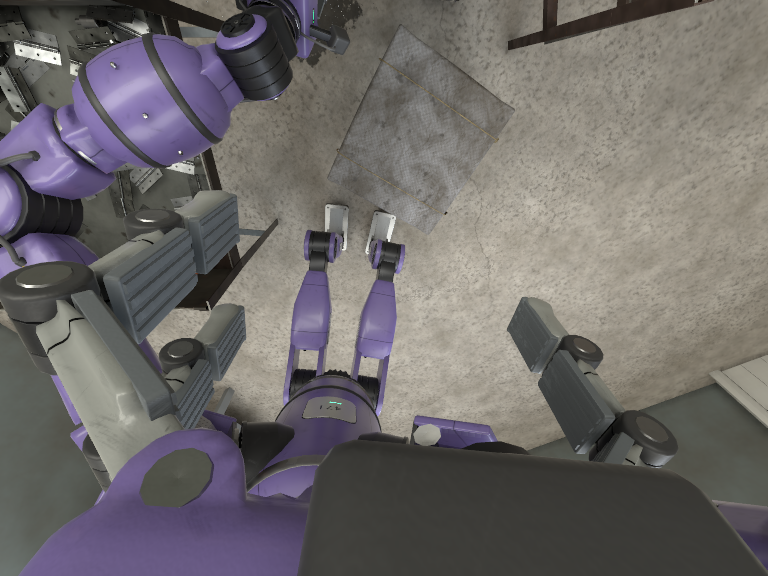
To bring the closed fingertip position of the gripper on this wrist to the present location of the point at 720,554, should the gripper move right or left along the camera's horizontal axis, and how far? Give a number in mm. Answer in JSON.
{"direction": "right", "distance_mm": 22}

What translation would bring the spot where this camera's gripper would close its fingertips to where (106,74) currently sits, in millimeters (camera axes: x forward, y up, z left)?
(178, 219, 280)

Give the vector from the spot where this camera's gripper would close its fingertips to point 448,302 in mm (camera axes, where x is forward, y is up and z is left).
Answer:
(1520, -71, -329)

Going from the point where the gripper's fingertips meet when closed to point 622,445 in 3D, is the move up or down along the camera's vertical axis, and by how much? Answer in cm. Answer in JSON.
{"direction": "down", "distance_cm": 4.1}

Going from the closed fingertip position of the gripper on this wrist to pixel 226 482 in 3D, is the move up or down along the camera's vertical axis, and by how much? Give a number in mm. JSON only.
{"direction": "down", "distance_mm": 21}

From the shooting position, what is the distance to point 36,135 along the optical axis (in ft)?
1.182

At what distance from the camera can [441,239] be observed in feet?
4.882

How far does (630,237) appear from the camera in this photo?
1.489 metres

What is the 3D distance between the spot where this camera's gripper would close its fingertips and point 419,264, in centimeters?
141.6

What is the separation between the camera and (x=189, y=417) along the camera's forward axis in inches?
4.59

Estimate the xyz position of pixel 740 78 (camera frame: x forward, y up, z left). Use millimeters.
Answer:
(1166, 744, -1266)

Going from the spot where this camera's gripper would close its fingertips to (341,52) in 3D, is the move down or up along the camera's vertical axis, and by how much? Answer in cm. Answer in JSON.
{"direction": "up", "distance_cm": 33.8}

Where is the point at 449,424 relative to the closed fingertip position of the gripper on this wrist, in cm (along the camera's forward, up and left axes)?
(30.2, -18.7, -9.1)

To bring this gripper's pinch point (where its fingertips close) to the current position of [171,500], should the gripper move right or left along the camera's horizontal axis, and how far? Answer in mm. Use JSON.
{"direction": "left", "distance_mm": 24}

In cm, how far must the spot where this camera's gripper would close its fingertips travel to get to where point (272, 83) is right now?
36.8

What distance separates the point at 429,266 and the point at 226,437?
1.539 meters

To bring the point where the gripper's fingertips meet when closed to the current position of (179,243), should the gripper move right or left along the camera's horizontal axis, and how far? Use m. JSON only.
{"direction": "left", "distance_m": 0.058}

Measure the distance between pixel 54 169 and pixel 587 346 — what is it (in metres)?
0.527

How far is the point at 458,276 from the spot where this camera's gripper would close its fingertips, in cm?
148.4

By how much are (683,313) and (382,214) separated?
5.484 ft
